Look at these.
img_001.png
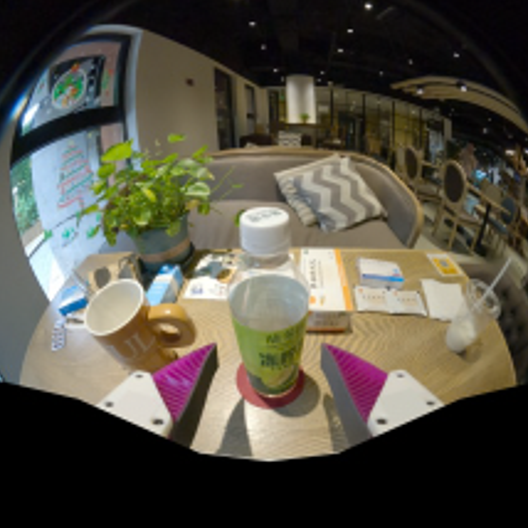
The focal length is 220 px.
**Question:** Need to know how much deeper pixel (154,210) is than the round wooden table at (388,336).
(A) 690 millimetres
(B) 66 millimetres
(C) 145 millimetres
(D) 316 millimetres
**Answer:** (B)

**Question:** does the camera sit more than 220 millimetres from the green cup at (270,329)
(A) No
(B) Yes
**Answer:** (A)

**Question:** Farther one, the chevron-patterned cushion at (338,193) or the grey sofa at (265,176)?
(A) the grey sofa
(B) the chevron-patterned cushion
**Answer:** (A)

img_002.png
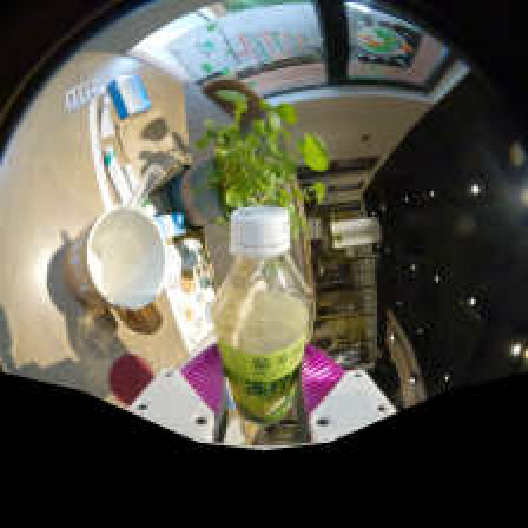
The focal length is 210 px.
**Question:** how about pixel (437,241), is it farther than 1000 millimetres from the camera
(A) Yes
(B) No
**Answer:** (A)

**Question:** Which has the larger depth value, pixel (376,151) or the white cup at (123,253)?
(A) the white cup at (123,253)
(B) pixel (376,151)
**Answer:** (B)

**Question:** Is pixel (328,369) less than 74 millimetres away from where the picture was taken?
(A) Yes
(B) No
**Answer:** (B)

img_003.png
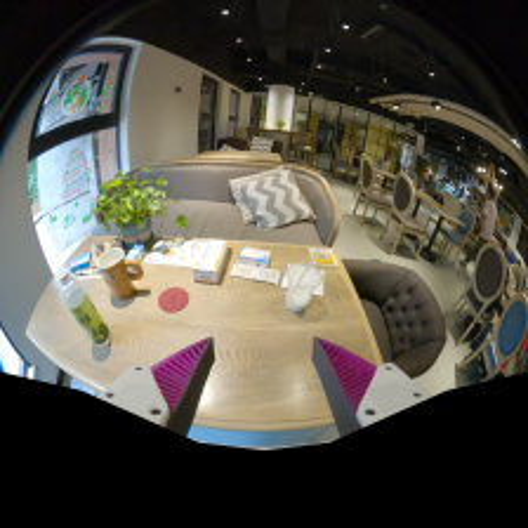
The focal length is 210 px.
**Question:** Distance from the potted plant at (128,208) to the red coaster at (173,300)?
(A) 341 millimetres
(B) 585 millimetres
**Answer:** (A)

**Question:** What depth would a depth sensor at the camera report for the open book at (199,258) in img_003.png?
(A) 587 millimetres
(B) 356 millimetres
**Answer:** (A)

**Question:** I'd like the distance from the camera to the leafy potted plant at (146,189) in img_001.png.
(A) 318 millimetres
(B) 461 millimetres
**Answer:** (A)

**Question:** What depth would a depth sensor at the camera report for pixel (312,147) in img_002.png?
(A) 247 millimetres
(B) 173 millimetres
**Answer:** (A)

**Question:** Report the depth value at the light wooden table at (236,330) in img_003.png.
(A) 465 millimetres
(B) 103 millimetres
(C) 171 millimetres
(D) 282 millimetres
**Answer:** (A)

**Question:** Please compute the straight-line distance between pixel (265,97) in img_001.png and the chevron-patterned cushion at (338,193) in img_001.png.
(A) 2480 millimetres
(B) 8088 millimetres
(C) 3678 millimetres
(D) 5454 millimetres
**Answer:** (D)

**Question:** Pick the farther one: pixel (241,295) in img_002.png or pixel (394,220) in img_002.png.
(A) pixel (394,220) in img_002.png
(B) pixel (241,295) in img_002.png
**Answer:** (A)

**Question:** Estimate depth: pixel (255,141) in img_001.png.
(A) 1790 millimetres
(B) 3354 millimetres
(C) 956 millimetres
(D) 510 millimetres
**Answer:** (B)

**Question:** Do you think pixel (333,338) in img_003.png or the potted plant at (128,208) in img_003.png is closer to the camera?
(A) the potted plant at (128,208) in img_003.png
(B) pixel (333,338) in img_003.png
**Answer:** (B)

